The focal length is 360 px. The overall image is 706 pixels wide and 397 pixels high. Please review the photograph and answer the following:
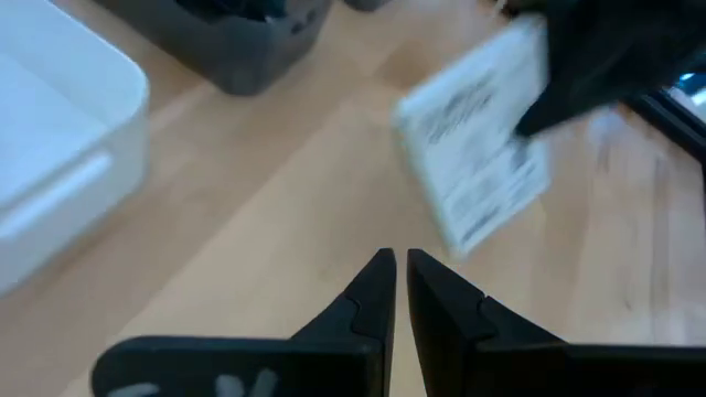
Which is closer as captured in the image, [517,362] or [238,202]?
[517,362]

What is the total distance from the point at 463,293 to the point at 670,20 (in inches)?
7.90

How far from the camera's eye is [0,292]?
184 millimetres

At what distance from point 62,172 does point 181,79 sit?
0.519 feet

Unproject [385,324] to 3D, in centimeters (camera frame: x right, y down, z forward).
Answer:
(0.5, 2.1, 6.3)

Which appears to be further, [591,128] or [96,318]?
[591,128]

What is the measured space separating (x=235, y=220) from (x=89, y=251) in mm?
86

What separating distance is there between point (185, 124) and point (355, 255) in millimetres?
165

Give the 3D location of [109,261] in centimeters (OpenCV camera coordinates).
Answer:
(-14.7, 3.5, 21.2)

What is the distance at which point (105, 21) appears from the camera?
0.286 m

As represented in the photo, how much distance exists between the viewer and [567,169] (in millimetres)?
437

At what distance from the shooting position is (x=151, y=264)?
0.722ft

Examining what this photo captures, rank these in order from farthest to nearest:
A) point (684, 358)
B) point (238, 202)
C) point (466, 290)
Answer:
point (238, 202), point (466, 290), point (684, 358)

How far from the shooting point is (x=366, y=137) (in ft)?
1.105

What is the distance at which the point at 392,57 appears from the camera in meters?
0.406

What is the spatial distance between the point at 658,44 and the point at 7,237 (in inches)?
12.67

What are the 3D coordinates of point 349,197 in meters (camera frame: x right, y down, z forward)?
(-0.006, -0.004, 0.298)

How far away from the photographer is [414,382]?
24.9 cm

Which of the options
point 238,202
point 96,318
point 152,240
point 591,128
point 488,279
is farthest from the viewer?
point 591,128

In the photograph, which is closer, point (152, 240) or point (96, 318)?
point (96, 318)

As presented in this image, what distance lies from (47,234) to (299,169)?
16.4cm

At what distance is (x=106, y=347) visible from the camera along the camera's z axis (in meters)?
0.193

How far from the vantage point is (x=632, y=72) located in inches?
7.24
